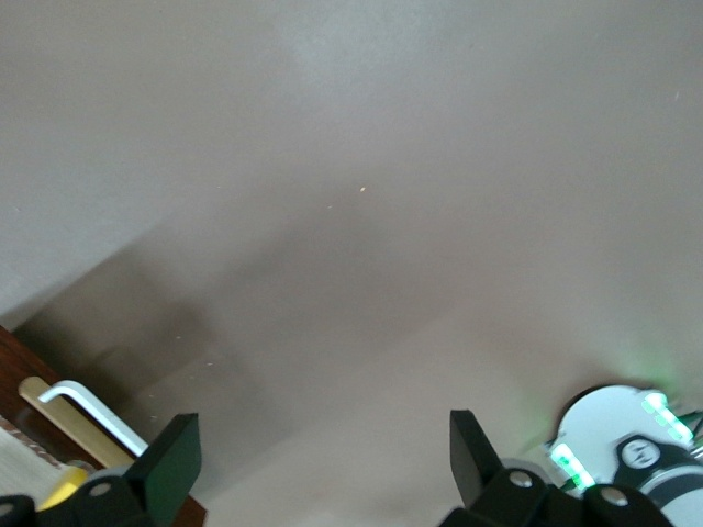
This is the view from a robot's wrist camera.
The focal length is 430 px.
Prompt: fingers to the handle at 95,411 how far
a: 36 centimeters b: 63 centimeters
Response: a

